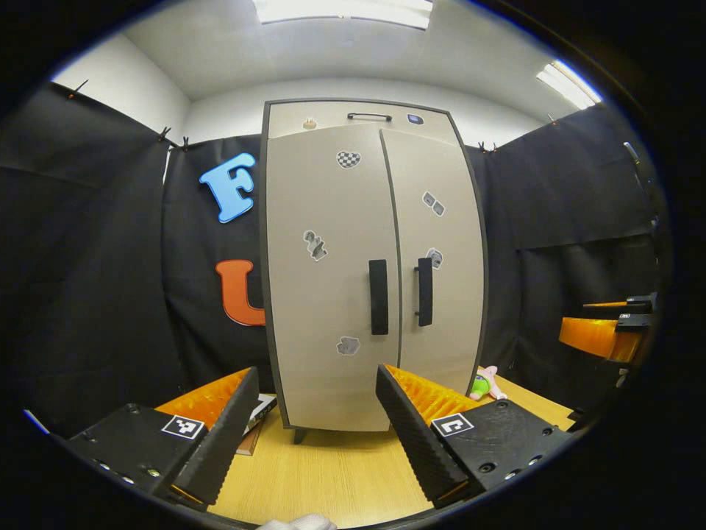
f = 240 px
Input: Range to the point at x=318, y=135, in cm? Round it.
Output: ~41 centimeters
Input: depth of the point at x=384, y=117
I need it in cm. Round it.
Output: ~50 centimeters
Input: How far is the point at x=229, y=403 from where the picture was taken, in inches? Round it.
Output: ~3 inches
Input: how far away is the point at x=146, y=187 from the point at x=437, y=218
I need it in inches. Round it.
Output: ~43 inches
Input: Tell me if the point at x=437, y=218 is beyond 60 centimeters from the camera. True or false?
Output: false
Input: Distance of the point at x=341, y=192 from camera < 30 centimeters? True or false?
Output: false
